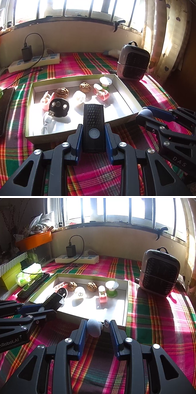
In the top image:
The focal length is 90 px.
Find the distance between the black round gadget at 59,108 and the camera. Report lengths in cm. 18.5 centimetres
Does the black lamp at 93,128 or the pink tape holder at 101,93 sit farther from the camera? The pink tape holder
open gripper how much for the pink tape holder at 101,93, in cm? 2.6 centimetres
Measure the pink tape holder at 101,93 to the black round gadget at 59,108, straight line. Report lengths in cm. 10.8 centimetres
please estimate depth for the box at 124,93
Report lengths in cm. 25.2 centimetres
